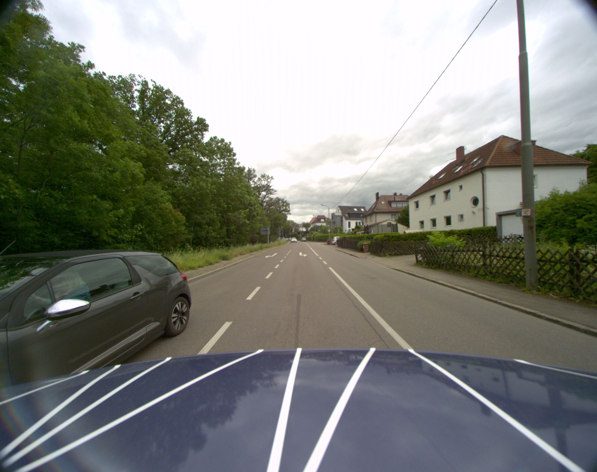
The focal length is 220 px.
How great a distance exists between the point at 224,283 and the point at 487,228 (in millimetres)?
18861

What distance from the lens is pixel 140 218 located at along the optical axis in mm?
14872

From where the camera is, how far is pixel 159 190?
51.5ft

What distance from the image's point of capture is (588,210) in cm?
742

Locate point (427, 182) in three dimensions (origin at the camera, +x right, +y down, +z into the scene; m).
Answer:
(17.84, -7.37, 30.13)

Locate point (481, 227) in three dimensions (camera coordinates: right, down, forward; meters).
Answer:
(16.29, -0.71, 19.25)

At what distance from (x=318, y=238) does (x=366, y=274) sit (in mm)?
61639

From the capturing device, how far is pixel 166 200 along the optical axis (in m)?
16.6

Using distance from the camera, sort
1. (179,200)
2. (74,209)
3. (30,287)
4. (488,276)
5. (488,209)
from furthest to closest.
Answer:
1. (179,200)
2. (488,209)
3. (74,209)
4. (488,276)
5. (30,287)

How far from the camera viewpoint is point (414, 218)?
100ft

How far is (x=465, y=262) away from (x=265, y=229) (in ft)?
111

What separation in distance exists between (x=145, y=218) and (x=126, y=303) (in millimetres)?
15739

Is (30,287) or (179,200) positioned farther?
(179,200)

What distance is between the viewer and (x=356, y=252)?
22.7 metres

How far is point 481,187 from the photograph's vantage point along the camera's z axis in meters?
19.2

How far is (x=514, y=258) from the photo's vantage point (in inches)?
266

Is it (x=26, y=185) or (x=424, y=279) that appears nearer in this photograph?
(x=424, y=279)

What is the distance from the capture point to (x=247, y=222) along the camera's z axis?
30.4 metres

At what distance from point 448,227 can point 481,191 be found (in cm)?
529

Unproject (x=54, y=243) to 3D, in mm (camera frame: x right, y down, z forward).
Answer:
(-10450, 324, 9399)

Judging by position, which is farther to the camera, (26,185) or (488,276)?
(26,185)

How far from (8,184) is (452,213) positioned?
99.2 feet

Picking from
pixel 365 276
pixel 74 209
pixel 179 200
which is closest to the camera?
pixel 365 276
